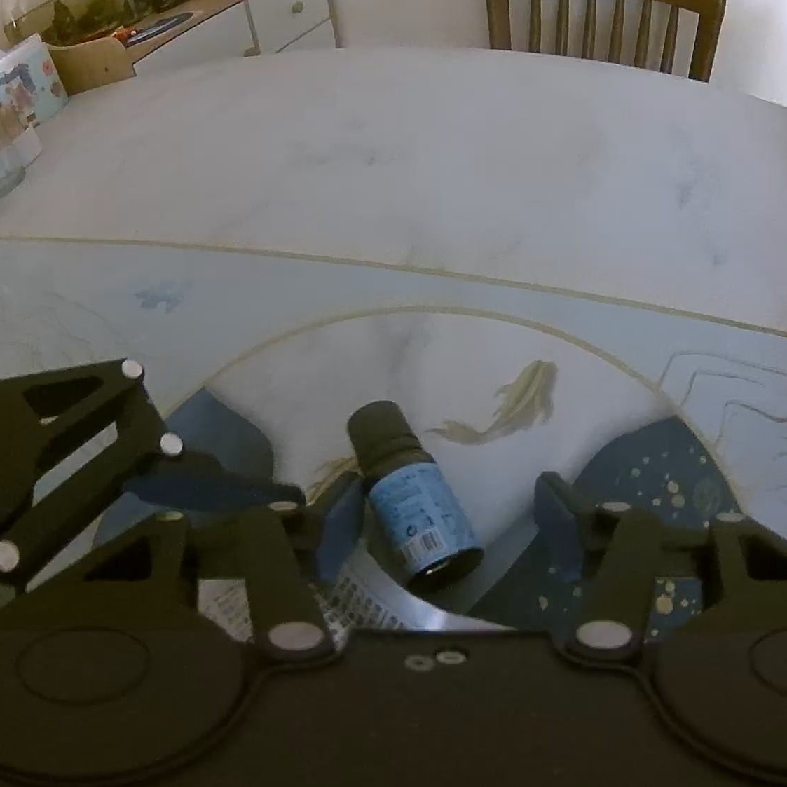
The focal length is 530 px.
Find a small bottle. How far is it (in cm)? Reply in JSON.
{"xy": [414, 503], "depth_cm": 13.3}
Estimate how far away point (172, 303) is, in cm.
24.1
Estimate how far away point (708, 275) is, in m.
0.229
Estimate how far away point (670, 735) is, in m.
0.039
